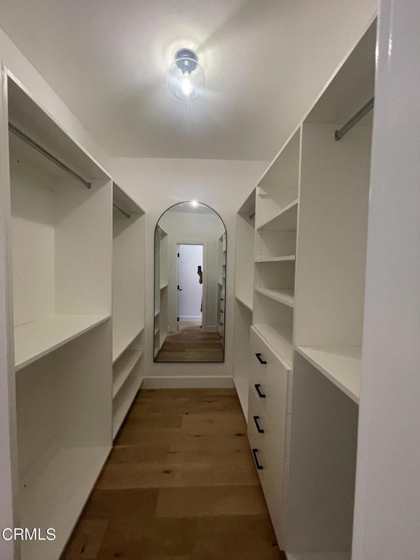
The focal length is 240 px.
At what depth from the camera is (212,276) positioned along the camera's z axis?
8.95 ft

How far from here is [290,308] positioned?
5.95 feet

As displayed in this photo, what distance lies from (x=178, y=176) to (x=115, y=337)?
1.78 m

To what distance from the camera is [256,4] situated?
1.02m

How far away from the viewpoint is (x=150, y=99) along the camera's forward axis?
1.61m

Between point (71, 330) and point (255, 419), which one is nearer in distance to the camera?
point (71, 330)

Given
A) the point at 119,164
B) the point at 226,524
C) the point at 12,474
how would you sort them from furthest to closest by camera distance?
the point at 119,164, the point at 226,524, the point at 12,474

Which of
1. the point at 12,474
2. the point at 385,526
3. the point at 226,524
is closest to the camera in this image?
the point at 385,526

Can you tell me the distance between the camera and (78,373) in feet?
5.36

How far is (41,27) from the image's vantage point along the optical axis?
1122mm

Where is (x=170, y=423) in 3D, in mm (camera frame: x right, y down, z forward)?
(-339, 1225, 2018)

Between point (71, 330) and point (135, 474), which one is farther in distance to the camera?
point (135, 474)

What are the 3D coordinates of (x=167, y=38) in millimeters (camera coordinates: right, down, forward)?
(-213, -1195, 1171)

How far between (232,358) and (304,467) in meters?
1.63

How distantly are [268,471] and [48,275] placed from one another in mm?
1725

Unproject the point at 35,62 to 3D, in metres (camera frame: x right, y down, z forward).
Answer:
(-0.97, -1.21, 1.32)

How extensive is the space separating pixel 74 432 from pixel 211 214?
2245 millimetres

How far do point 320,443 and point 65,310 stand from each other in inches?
64.6

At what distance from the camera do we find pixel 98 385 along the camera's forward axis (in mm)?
1643

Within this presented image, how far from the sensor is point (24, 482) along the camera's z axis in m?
1.35

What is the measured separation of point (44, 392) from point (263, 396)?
4.57ft

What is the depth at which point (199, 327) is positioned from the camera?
277 centimetres

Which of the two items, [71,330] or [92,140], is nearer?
[71,330]
